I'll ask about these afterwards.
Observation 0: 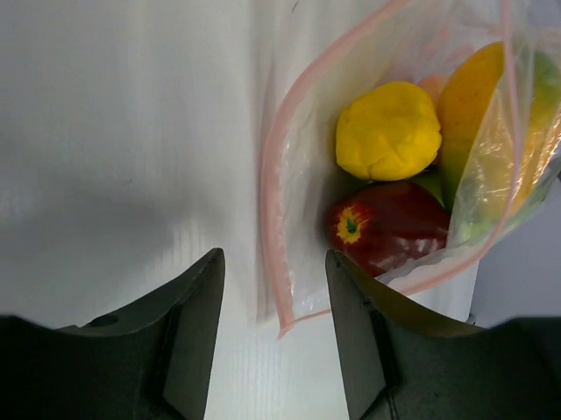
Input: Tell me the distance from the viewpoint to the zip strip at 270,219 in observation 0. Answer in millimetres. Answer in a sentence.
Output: The zip strip at 270,219 in observation 0 sits about 200 millimeters away.
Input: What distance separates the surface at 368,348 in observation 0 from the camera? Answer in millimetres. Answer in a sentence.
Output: The surface at 368,348 in observation 0 sits about 81 millimeters away.
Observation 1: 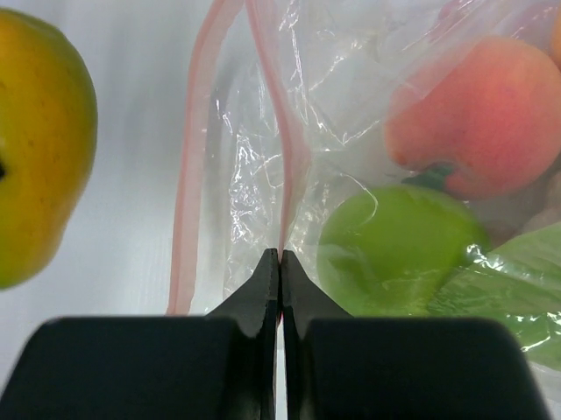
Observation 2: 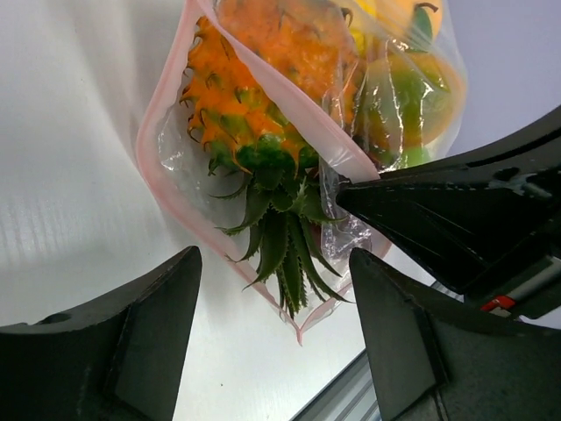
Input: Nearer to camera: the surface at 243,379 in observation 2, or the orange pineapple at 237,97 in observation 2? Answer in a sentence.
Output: The orange pineapple at 237,97 in observation 2 is closer to the camera.
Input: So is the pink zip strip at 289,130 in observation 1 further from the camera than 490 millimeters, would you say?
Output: no
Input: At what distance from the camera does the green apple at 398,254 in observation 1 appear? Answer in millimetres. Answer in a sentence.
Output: I'd say 174 millimeters.
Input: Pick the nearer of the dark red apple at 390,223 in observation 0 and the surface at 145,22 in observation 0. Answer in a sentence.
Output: The surface at 145,22 in observation 0 is nearer the lens.
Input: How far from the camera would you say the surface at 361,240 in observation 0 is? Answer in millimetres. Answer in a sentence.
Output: Its depth is about 207 millimeters.
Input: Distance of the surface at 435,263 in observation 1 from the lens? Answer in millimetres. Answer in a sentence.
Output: It's roughly 170 millimeters from the lens.
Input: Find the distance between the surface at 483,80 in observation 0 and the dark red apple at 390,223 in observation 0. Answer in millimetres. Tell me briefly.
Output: About 96 millimeters, straight-line.
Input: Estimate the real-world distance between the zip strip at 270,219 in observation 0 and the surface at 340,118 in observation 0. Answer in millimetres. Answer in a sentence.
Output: The distance is about 82 millimeters.
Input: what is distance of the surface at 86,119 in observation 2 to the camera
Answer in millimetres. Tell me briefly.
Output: Estimated at 175 millimeters.
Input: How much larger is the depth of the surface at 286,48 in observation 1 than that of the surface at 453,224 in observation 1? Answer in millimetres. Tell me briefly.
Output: by 58 millimeters
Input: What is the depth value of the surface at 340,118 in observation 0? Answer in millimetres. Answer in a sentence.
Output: That's 222 millimeters.
